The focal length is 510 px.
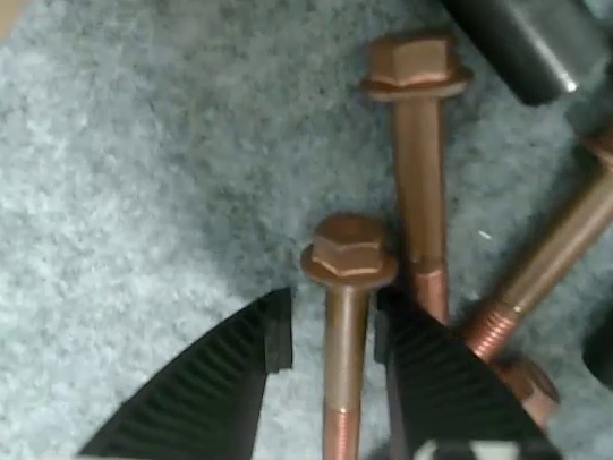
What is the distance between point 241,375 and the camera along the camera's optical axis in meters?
0.098

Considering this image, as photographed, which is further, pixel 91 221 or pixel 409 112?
pixel 91 221

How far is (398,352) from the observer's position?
0.098m

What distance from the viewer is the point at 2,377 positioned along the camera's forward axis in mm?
135

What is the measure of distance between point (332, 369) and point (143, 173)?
0.061 m

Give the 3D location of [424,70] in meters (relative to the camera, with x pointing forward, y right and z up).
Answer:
(0.086, 0.020, 0.027)

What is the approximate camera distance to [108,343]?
130mm

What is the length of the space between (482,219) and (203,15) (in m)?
0.073

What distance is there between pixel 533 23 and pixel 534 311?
70mm

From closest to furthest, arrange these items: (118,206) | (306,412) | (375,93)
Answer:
(375,93)
(118,206)
(306,412)

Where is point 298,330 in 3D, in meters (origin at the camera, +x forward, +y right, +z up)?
(0.127, -0.002, -0.025)

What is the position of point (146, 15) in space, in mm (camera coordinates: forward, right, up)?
(99, -31, 42)

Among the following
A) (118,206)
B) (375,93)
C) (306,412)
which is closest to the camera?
(375,93)

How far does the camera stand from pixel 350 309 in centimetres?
10.9

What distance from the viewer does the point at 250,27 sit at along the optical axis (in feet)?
0.327

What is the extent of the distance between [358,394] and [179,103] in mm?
78

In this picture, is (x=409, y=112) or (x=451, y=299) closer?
(x=409, y=112)

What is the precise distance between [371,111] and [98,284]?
2.96 inches

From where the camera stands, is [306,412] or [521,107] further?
[306,412]

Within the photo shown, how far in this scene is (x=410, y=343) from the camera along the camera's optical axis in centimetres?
10.0

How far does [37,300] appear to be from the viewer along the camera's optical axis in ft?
0.412

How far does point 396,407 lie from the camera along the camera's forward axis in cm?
9.1
